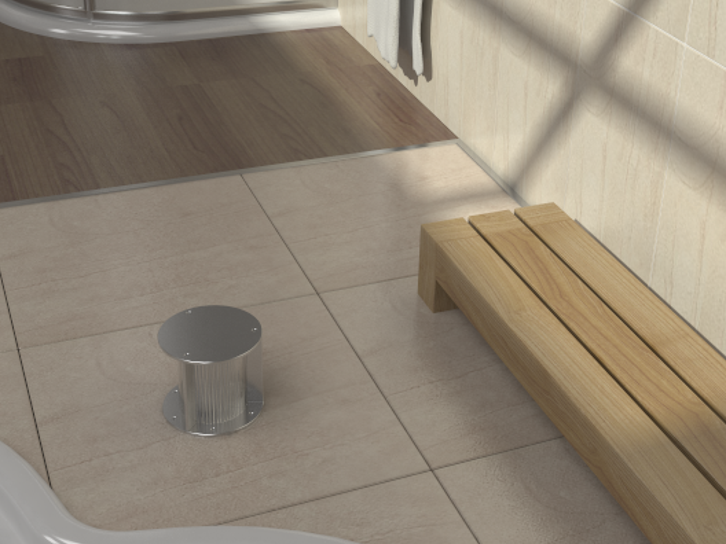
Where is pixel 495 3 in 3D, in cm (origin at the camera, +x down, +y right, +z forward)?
(-54, 27, 243)

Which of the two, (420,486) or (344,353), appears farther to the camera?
(344,353)

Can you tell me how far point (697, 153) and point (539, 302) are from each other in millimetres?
341

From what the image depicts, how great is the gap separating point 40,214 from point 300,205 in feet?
1.62

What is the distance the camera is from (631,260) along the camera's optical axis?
2.11 m

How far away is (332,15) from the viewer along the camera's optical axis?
333 centimetres

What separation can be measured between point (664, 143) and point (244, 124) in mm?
1119

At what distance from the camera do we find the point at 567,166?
2.27 metres

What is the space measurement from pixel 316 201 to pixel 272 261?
9.9 inches

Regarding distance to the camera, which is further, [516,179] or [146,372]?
[516,179]

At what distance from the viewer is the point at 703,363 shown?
1740 mm

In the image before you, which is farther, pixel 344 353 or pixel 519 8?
pixel 519 8

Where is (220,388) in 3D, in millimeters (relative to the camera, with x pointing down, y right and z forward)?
(167, -204, 1799)

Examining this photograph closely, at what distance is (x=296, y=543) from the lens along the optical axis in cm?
160

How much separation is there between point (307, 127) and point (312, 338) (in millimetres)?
847

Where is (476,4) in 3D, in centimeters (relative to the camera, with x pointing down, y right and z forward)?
(-56, 24, 252)

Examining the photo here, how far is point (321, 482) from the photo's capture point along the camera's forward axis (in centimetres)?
173

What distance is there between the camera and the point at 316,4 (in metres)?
3.32

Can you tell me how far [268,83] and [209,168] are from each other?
0.48 metres

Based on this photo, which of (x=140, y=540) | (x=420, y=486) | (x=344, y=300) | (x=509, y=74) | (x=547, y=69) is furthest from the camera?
(x=509, y=74)

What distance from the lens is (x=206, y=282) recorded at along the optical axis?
218 cm

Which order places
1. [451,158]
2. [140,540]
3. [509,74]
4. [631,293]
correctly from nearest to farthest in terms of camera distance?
[140,540]
[631,293]
[509,74]
[451,158]

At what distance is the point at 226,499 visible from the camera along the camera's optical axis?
1696 millimetres
